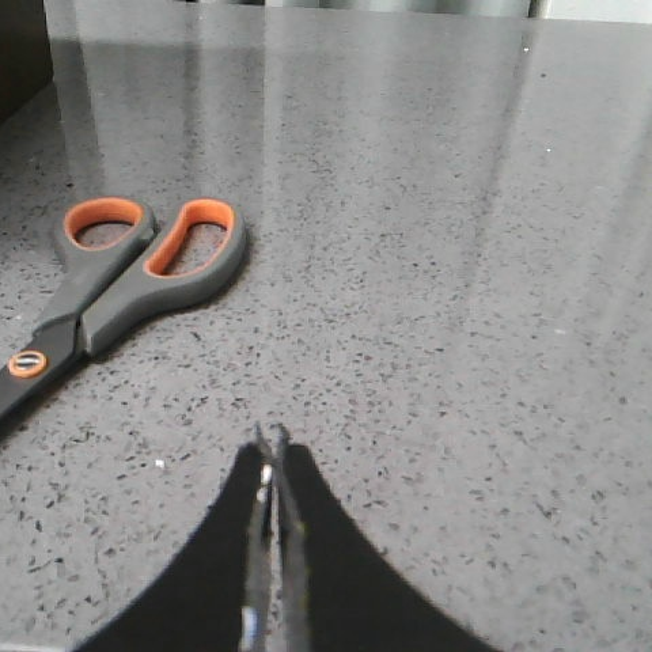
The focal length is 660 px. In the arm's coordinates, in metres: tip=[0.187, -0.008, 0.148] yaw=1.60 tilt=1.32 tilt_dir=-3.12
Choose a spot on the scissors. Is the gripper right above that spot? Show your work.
Scissors: pixel (95, 291)
Spot straight below the gripper: (281, 631)
Gap right in the picture ≈ -0.060 m
Gap up in the picture ≈ 0.113 m
Picture right, in the arm's axes = (cos(yaw), sin(yaw)) = (cos(1.60), sin(1.60)) = (-0.029, 1.000)
Picture up, in the arm's axes = (-sin(yaw), cos(yaw)) = (-1.000, -0.029)
Move = gap right × picture right + gap up × picture up = -0.060 × (-0.029, 1.000) + 0.113 × (-1.000, -0.029) = (-0.111, -0.063) m
Target = tip + move = (0.187, -0.008) + (-0.111, -0.063) = (0.076, -0.071) m
Length of the move = √((-0.111)² + (-0.063)²) = 0.128 m
Lined up (within 0.02 m)? 0.128 ≥ 0.02, so no
